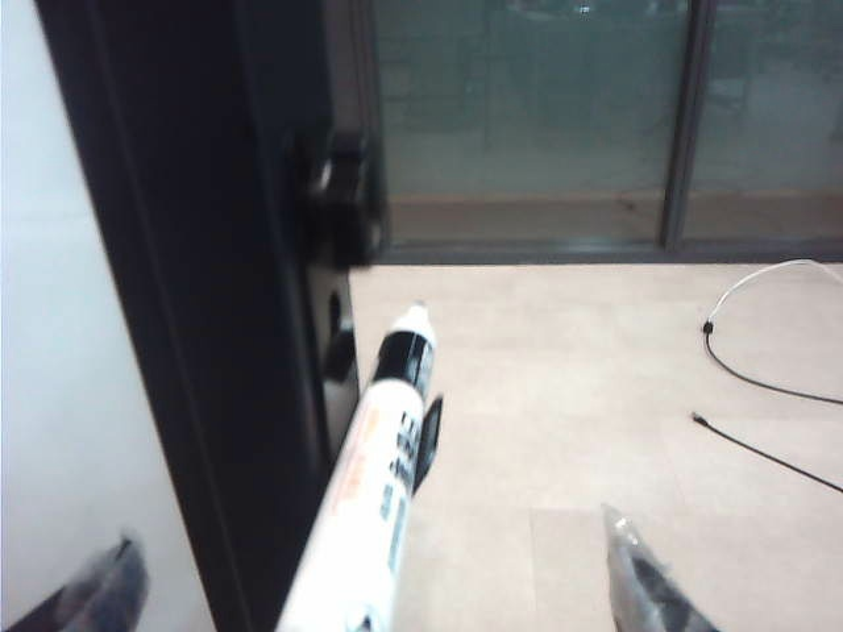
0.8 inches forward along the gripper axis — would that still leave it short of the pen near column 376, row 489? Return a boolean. false
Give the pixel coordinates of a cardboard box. cardboard box not visible
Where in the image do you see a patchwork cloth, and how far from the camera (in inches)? no patchwork cloth in this image
